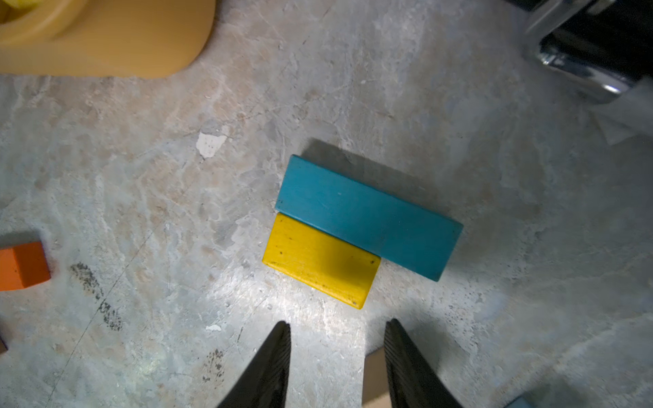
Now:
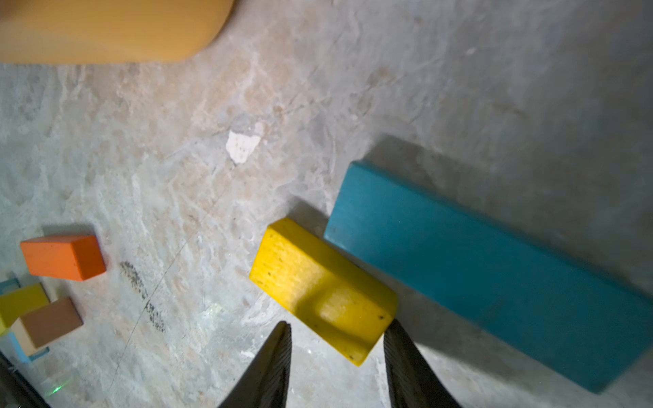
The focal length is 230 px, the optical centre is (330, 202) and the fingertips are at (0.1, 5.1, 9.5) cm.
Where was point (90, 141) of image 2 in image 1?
[47, 146]
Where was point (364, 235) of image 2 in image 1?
[302, 203]
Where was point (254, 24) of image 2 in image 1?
[222, 56]
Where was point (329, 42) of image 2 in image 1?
[277, 71]
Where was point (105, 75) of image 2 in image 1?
[74, 87]
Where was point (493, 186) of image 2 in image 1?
[383, 161]
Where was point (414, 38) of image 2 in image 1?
[331, 73]
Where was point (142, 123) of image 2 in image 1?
[112, 128]
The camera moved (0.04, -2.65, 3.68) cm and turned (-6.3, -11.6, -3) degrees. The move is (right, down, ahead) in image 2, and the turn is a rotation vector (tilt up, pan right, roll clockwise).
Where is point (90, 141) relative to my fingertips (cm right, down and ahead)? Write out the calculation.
Match in image 1: (47, 146)
Lens distortion: small
Without the rotation = (47, 146) rotated by (6.3, 11.6, 3) degrees = (138, 120)
Disparity in x = 138 - 90 = 48 px
Pixels from centre = 138 - 330 = -192 px
Depth = (focal length * move right - pixels from centre * move ahead) / disparity = (230 * 0.04 - (-192) * 3.68) / 48 = (9.2 - (-706.56)) / 48 = 715.76 / 48 = 14.9 cm
Right of the camera ~ -15.6 cm
Down from the camera ~ -3.6 cm
Offset = (right, down, depth) - fingertips = (-15.6, -3.6, 14.9) - (0.1, 5.1, 9.5) = (-15.7, -8.7, 5.4) cm
Between the fingers? no
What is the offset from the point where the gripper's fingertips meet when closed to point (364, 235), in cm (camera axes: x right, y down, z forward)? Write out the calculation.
Match in image 1: (302, 203)
Lens distortion: small
Without the rotation = (302, 203) rotated by (6.3, 11.6, 3) degrees = (349, 177)
Disparity in y = 177 - 235 = -58 px
Pixels from centre = 177 - 202 = -25 px
Depth = (focal length * move down - pixels from centre * move ahead) / disparity = (230 * (-2.65) - (-25) * 3.68) / (-58) = (-609.5 - (-92)) / (-58) = -517.5 / (-58) = 8.9 cm
Right of the camera = (x - centre x) * depth / focal length = (364 - 330) * 8.9 / 230 = 1.3 cm
Down from the camera = (y - centre y) * depth / focal length = (235 - 202) * 8.9 / 230 = 1.3 cm
Offset = (right, down, depth) - fingertips = (1.3, 1.3, 8.9) - (0.1, 5.1, 9.5) = (1.2, -3.8, -0.6) cm
Between the fingers? no
